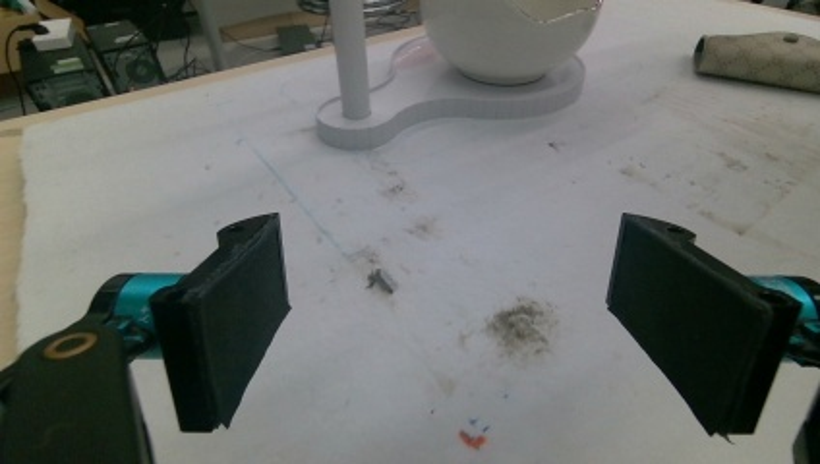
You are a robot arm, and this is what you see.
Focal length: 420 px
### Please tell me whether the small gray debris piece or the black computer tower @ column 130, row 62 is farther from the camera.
The black computer tower

